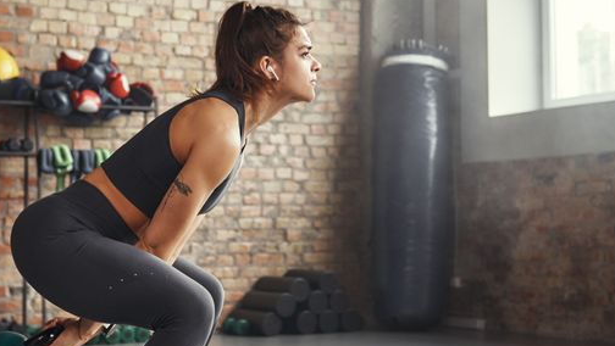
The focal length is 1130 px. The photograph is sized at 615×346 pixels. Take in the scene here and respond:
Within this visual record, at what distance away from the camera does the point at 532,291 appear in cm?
815

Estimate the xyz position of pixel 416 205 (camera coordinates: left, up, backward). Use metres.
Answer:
(-0.81, -0.24, -8.45)

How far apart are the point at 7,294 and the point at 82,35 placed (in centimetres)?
192

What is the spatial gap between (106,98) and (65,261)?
17.4 ft

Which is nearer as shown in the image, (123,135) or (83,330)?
(83,330)

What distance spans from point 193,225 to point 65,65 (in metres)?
5.24

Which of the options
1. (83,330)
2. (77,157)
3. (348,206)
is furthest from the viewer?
(348,206)

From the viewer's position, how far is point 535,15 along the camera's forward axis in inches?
342

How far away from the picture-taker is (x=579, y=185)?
7.74m

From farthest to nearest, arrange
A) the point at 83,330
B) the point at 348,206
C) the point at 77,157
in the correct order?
the point at 348,206, the point at 77,157, the point at 83,330

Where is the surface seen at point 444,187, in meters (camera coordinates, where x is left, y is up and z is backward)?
(-1.03, -0.11, -8.60)

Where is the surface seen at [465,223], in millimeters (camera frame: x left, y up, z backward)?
(-1215, -392, -8814)

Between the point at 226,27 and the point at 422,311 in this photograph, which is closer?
the point at 226,27

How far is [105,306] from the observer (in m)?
2.54

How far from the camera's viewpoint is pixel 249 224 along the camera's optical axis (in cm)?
867

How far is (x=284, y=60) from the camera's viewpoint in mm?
2728

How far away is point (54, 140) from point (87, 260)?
5.51m

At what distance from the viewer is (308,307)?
838 centimetres

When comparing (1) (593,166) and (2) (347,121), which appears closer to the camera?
(1) (593,166)

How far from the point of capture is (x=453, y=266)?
8918 millimetres

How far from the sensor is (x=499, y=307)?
8479 mm

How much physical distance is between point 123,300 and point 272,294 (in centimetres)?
584

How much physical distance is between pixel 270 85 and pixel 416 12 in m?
6.77
